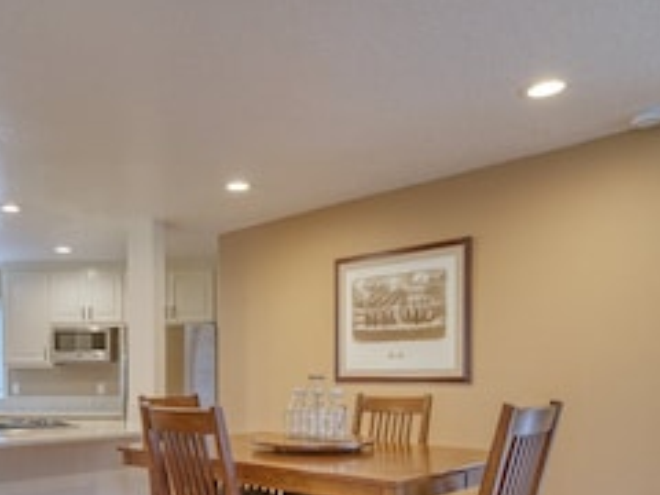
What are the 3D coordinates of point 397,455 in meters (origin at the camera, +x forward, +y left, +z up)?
(2.58, -0.25, -0.87)

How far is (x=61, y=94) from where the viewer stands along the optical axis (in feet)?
7.89

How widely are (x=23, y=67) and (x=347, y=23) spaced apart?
3.61 ft

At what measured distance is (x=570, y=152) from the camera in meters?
3.48

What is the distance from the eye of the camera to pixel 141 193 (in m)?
3.75

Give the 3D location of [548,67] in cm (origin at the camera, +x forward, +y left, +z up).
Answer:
(260, -71, 58)

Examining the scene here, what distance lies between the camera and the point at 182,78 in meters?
2.39

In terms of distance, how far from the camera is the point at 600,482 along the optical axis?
122 inches

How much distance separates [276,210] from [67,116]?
191 cm

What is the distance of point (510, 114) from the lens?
9.89 ft

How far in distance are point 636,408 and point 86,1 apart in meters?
2.80

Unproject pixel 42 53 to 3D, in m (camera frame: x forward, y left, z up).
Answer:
(2.10, 0.98, 0.63)

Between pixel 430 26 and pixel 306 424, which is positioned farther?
pixel 306 424

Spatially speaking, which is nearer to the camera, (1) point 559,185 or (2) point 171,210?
(1) point 559,185

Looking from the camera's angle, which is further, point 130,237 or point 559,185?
point 130,237

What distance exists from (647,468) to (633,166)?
1.36 metres

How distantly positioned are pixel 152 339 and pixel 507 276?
7.09 feet

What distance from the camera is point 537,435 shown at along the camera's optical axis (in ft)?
7.00

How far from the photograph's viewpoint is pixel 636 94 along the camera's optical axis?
9.60 feet

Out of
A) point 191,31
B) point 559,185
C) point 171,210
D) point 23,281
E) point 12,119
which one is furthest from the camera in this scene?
point 23,281

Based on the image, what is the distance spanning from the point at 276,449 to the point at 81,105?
1.61 metres

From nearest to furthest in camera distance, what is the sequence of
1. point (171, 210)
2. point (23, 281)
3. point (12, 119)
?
point (12, 119) < point (171, 210) < point (23, 281)

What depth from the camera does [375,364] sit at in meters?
3.96
